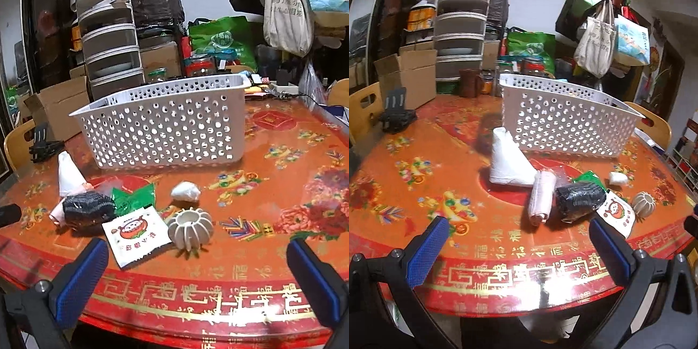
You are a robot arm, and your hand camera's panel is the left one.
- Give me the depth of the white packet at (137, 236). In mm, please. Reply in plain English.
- The estimated depth of the white packet at (137, 236) from the camera is 218 mm.
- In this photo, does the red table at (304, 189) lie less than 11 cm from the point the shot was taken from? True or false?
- false
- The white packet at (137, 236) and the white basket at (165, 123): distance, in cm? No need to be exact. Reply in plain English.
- A straight line from the white packet at (137, 236) to the white basket at (165, 123) would be 16 cm long.
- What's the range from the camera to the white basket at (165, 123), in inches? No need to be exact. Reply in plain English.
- The white basket at (165, 123) is at a depth of 12 in.
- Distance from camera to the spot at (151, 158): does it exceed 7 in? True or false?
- true
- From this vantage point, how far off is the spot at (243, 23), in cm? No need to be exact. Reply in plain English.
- The camera sees the spot at (243, 23) at a depth of 102 cm.
